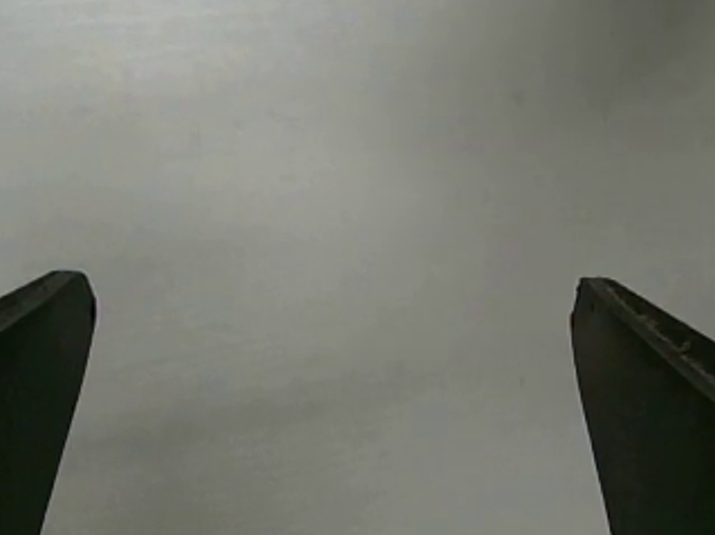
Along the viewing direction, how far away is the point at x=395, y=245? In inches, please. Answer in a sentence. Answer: The camera is separated from the point at x=395, y=245 by 14 in.
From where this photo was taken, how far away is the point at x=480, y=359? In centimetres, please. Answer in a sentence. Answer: In this image, the depth of the point at x=480, y=359 is roughly 37 cm.
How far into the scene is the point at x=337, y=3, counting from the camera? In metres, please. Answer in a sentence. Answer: Relative to the camera, the point at x=337, y=3 sits at a depth of 0.34 m.
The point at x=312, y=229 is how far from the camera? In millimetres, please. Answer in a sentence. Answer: The range from the camera to the point at x=312, y=229 is 343 mm.
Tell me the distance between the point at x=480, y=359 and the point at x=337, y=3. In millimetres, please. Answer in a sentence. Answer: Going straight from the point at x=480, y=359 to the point at x=337, y=3 covers 156 mm.
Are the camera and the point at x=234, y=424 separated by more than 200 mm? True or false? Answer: True.
